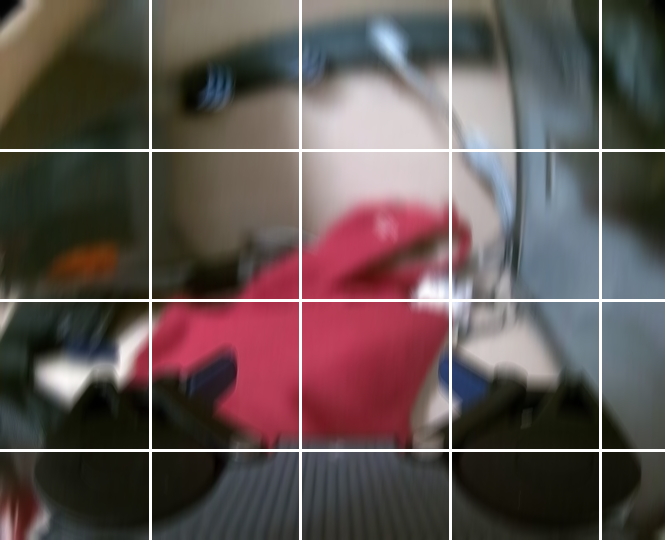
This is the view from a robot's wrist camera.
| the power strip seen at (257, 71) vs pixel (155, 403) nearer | pixel (155, 403) |
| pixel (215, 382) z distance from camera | 103 mm |
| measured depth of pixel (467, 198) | 372 mm |
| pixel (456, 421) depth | 66 mm |
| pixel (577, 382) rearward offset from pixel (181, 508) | 36 mm |
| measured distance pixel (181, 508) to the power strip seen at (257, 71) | 465 mm |
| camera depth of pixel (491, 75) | 277 mm |
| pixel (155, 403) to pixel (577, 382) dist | 129 mm |
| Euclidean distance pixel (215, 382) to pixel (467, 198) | 374 mm |
